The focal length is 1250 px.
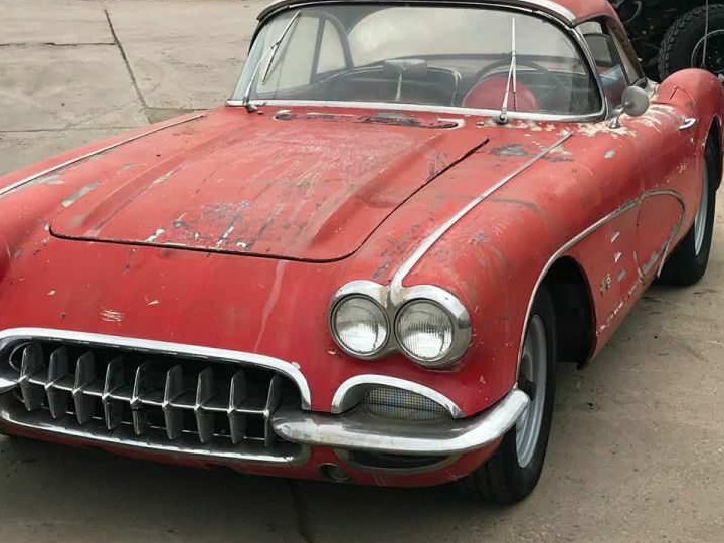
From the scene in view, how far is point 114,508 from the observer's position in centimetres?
348

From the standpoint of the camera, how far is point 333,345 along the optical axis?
3.02 meters

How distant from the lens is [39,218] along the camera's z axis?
11.7 feet

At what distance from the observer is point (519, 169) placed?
3.74 meters

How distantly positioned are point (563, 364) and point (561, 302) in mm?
823

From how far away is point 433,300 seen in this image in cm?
295

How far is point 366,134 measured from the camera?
162 inches

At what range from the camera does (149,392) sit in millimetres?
3160

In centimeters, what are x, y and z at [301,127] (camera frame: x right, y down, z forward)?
(-21, -49, 427)

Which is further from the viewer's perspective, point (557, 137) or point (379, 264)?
point (557, 137)

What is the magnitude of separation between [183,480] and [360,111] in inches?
59.0

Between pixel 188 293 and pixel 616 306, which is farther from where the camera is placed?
pixel 616 306

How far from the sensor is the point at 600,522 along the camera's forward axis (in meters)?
3.44

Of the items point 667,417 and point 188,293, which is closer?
point 188,293

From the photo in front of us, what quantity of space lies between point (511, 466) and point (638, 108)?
1.60 meters

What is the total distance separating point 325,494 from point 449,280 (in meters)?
0.91

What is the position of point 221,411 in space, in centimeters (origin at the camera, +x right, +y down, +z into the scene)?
(-34, 34, 307)

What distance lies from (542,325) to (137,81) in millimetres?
8653

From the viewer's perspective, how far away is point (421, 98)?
444 cm

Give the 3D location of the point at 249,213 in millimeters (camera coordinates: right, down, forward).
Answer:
(-305, -157, 3405)

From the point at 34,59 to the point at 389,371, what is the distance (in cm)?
1057
